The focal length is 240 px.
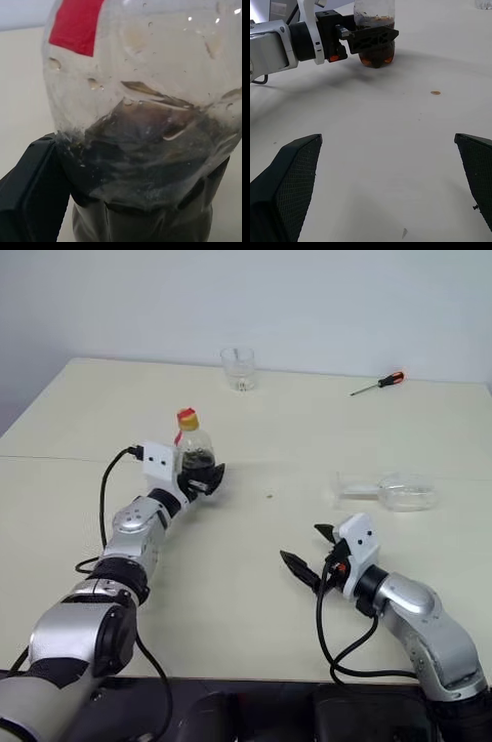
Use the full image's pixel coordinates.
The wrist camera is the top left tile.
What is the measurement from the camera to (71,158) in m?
0.079

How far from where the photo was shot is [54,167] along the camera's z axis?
0.255 ft

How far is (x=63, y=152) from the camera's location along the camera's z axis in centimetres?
8.1

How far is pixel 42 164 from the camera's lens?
7.2 cm

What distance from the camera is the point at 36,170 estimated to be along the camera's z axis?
7.0 cm

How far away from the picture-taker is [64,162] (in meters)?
0.082

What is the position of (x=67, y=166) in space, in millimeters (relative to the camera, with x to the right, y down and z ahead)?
(-17, 15, 81)

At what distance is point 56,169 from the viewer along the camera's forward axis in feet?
0.259

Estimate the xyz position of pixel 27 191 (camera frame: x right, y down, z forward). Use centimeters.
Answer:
(-2.4, 1.8, 6.4)

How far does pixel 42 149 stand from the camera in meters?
0.077

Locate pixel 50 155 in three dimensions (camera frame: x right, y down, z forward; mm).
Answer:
(-21, 11, 76)

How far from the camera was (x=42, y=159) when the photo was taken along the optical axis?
7.4 cm
